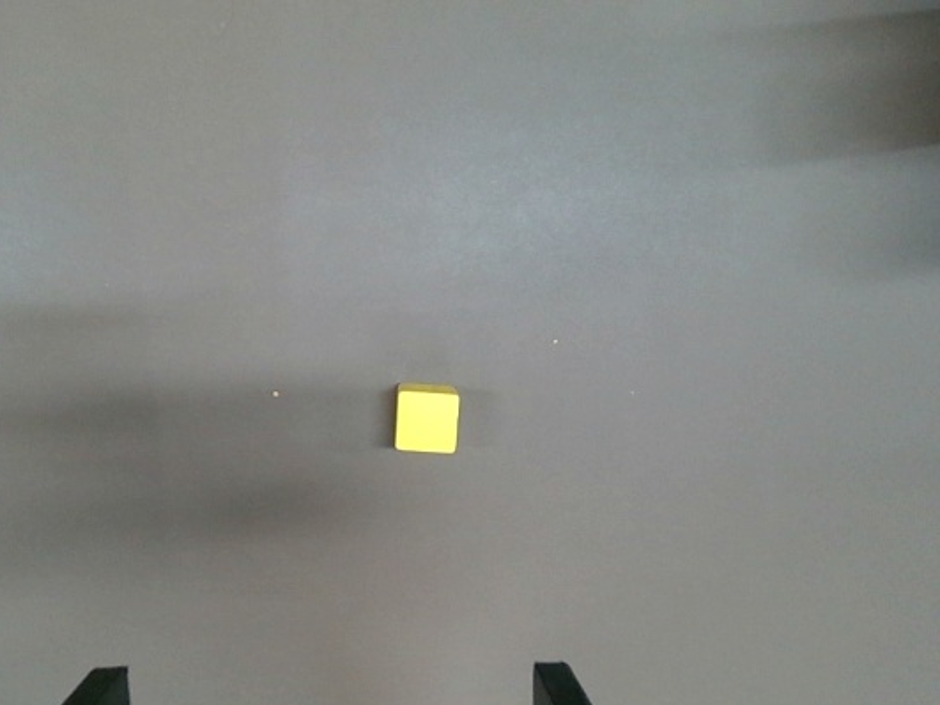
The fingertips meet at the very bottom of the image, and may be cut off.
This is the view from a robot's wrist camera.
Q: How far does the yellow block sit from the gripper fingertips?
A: Looks like 40.4 centimeters.
